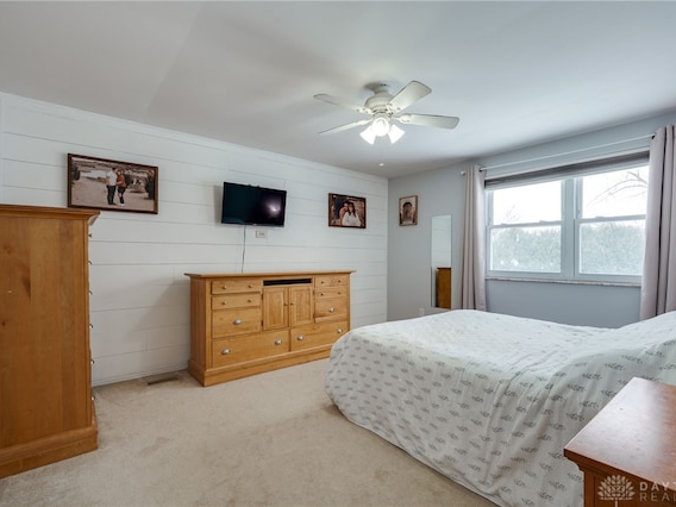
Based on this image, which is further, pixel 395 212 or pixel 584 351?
pixel 395 212

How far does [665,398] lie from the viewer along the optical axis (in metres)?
0.90

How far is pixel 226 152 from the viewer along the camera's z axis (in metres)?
3.87

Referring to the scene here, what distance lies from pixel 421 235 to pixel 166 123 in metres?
3.45

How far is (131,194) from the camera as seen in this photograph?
129 inches

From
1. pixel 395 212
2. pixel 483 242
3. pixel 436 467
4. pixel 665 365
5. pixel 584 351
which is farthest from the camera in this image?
pixel 395 212

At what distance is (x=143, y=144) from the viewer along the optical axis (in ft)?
11.0

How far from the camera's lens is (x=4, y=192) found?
2774 mm

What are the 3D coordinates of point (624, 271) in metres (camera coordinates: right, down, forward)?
(2.75, 0.18, 3.17)

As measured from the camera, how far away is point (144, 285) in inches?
132

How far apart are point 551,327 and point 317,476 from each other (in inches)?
79.3

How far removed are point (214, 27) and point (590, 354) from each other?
8.25 feet

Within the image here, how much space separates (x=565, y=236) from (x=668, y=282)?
3.19 ft

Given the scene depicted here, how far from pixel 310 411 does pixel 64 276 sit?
1.83 metres

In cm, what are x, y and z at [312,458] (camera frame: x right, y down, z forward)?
(-14, 119, 199)

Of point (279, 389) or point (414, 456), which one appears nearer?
point (414, 456)

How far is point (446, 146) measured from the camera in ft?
12.7

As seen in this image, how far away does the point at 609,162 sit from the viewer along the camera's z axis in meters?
3.21

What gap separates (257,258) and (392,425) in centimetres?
258

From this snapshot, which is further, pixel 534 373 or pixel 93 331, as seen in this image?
pixel 93 331

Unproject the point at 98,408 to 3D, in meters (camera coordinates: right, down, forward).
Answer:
(-1.82, 1.18, 2.67)

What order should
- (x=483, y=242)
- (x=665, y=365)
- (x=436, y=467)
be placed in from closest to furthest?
(x=665, y=365), (x=436, y=467), (x=483, y=242)

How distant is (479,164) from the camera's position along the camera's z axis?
4.24 m
